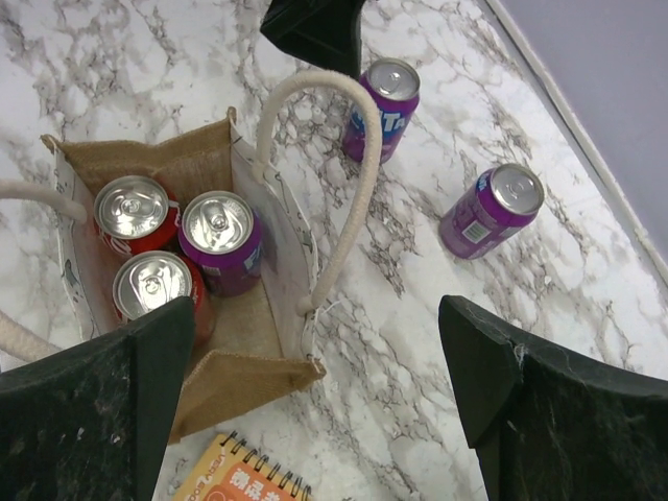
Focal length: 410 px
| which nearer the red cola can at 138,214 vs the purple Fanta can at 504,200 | red cola can |
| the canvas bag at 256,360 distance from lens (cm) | 26.2 |
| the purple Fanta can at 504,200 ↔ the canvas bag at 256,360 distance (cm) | 26.1 |
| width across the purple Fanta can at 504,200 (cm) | 6.1 |
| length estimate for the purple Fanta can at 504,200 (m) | 0.119 |
